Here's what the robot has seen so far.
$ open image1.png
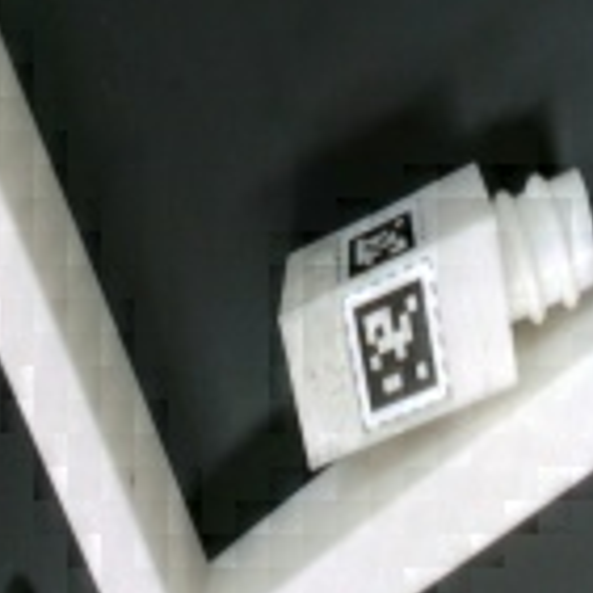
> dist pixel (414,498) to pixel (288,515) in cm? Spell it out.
five centimetres
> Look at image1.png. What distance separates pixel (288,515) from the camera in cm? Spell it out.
twenty-three centimetres
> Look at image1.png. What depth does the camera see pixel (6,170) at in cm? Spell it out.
twenty centimetres
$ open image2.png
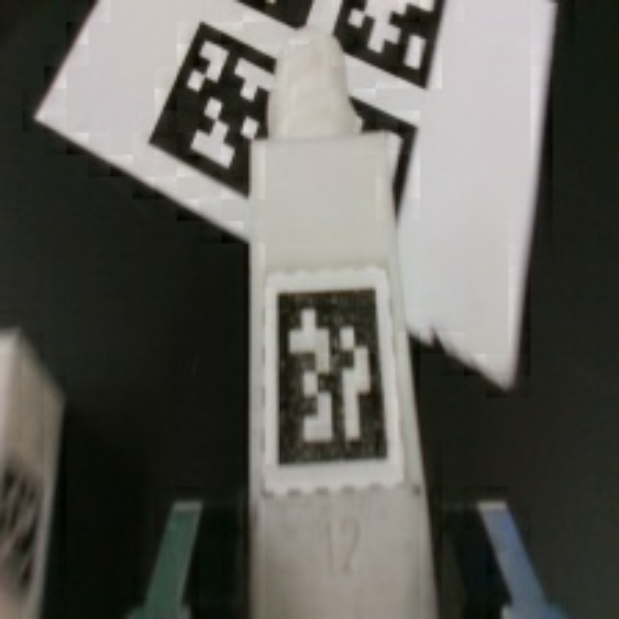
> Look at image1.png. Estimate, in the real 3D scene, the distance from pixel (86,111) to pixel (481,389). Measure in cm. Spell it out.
thirteen centimetres
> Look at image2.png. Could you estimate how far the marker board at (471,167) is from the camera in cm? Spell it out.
nineteen centimetres
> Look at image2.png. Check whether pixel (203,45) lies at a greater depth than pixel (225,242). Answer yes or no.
yes
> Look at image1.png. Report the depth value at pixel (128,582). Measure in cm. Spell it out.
twenty-two centimetres
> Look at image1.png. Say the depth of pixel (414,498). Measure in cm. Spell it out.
twenty centimetres
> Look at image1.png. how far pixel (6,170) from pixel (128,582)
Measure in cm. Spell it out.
eight centimetres
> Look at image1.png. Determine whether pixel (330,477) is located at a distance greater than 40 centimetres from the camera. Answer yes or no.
no
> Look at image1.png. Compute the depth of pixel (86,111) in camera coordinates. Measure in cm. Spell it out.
twenty-two centimetres
